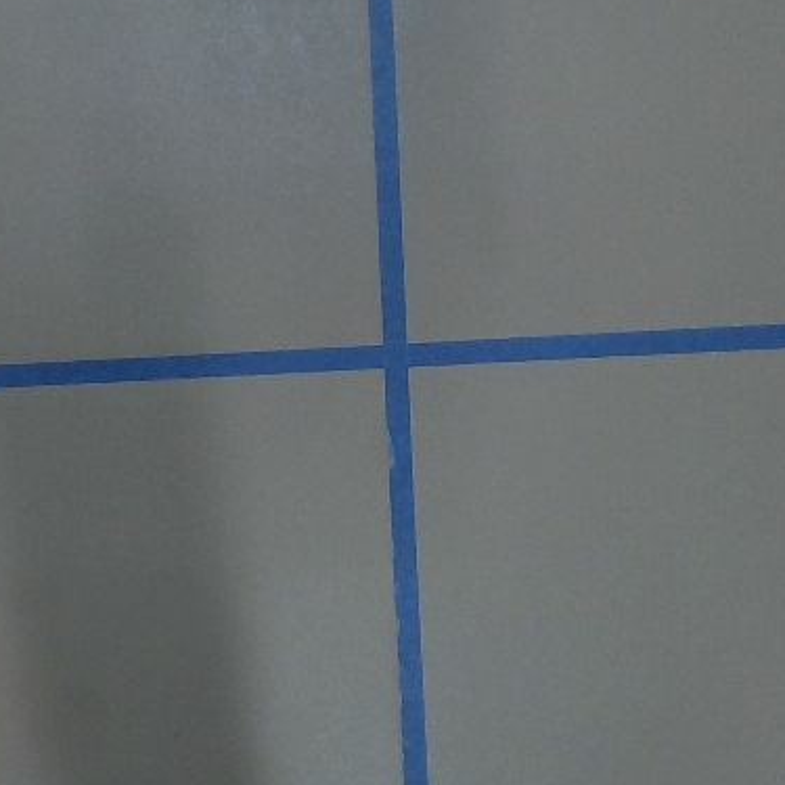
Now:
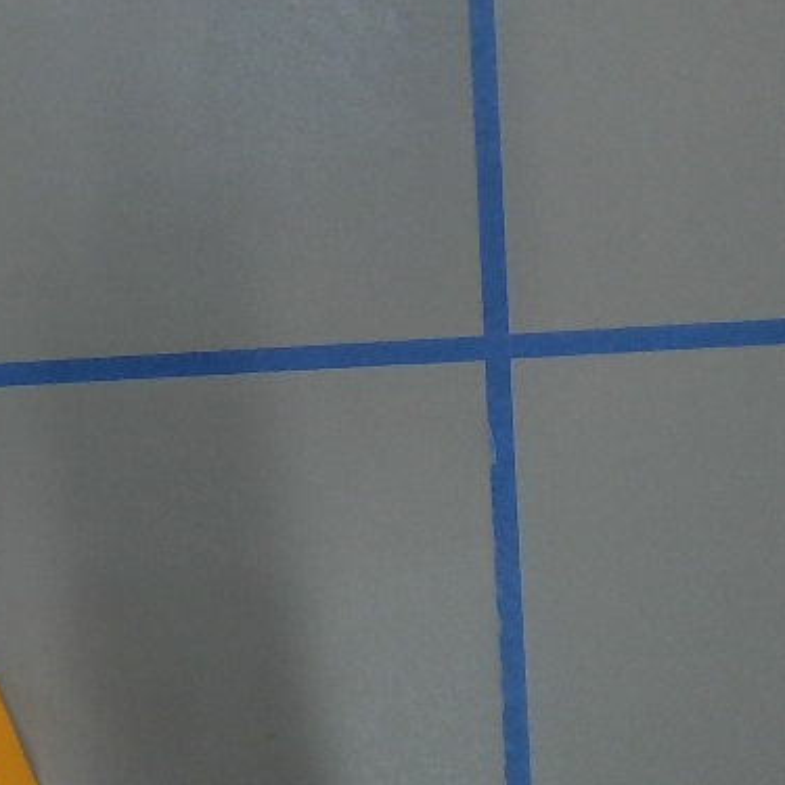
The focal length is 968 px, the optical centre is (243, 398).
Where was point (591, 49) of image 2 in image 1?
[485, 72]
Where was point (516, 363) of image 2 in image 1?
[413, 371]
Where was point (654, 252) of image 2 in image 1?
[543, 266]
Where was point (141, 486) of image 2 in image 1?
[52, 490]
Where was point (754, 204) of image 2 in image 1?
[637, 221]
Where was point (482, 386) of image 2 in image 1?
[381, 393]
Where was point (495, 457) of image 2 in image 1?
[393, 462]
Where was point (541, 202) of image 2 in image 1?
[437, 217]
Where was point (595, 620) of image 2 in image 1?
[489, 619]
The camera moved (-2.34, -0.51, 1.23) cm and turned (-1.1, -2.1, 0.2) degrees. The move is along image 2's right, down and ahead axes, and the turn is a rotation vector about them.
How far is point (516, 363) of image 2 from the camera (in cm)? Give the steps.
Same point in image 1: (413, 371)
Lens distortion: small
Corrected for the turn = (413, 371) rotated by (1.1, 2.1, -0.2) degrees = (450, 351)
Parallax in x = 450 − 516 = -66 px
Pixels from centre = 450 − 243 = 207 px
Depth = (focal length × move right − pixels from centre × move ahead) / parallax = (968 × (-2.34) − 207 × 1.23) / (-66) = (-2265.12 − 254.61) / (-66) = -2519.73 / (-66) = 38.2 cm
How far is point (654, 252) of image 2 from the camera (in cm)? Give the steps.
Same point in image 1: (543, 266)
Lens distortion: small
Corrected for the turn = (543, 266) rotated by (1.1, 2.1, -0.2) degrees = (583, 244)
Parallax in x = 583 − 654 = -71 px
Pixels from centre = 583 − 243 = 340 px
Depth = (focal length × move right − pixels from centre × move ahead) / parallax = (968 × (-2.34) − 340 × 1.23) / (-71) = (-2265.12 − 418.2) / (-71) = -2683.32 / (-71) = 37.8 cm
